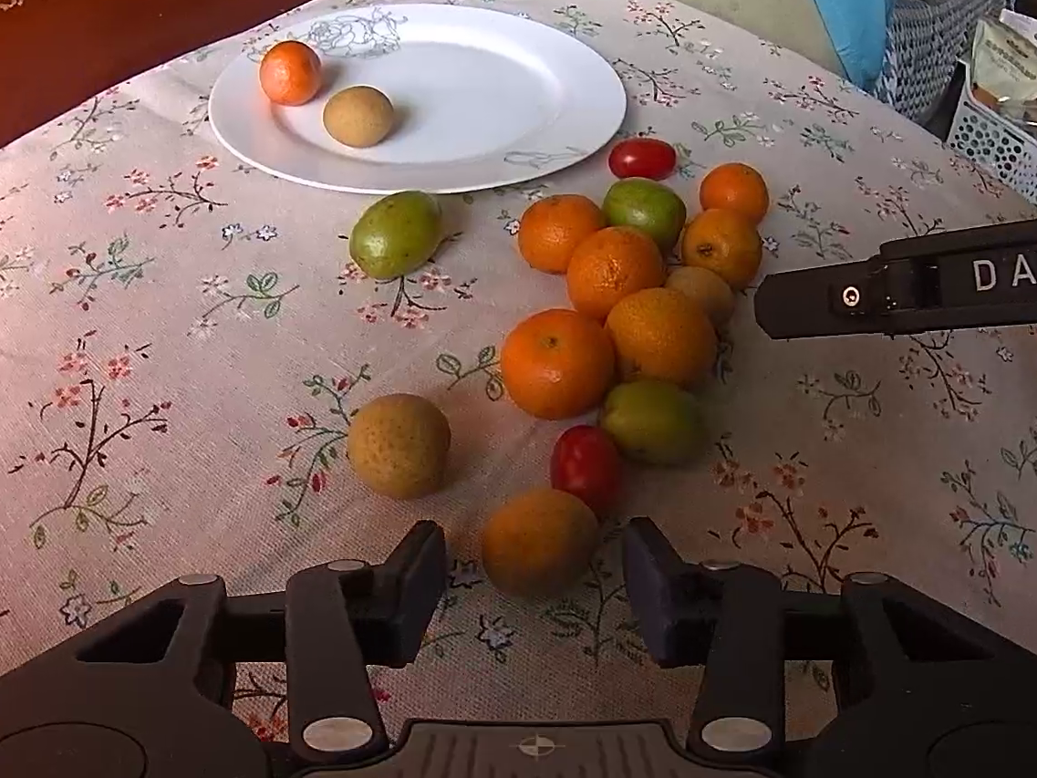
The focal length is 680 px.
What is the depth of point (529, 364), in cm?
19.0
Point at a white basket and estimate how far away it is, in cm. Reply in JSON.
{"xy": [981, 135], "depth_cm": 101.8}
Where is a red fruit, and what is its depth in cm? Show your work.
Pixel: (585, 468)
Edge pixels: (555, 445), (621, 486)
Apparent size = √((621 - 555)² + (486 - 445)²) = 78 px
Physical size ≈ 2.1 cm
Depth = focal length · physical size / apparent size = 680 · 2.1 / 78 = 18.3 cm
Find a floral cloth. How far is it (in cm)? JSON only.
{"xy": [94, 369], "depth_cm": 19.0}
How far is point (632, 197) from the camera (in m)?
0.249
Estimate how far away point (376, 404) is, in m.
0.172
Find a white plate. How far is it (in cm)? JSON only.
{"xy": [500, 98], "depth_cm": 32.2}
